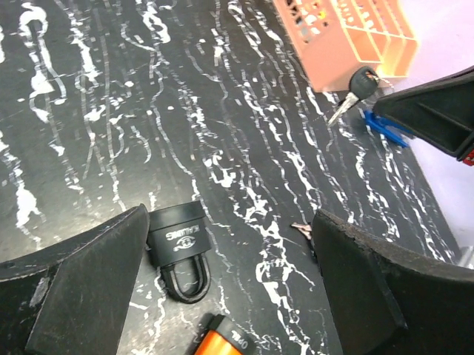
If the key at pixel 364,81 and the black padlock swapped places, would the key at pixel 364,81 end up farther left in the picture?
yes
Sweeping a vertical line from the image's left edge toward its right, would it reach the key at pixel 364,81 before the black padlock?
no
